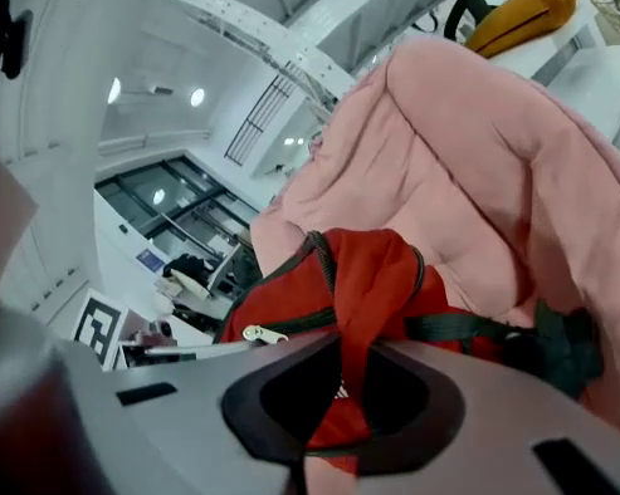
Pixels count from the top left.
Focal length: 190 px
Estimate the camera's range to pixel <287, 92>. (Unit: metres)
4.56
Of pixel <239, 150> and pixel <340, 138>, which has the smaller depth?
pixel <340, 138>
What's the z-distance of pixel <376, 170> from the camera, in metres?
0.31
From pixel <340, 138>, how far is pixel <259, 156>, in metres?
6.05
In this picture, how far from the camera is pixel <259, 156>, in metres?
5.53
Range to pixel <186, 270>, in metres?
2.85
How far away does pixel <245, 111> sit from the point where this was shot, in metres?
4.91
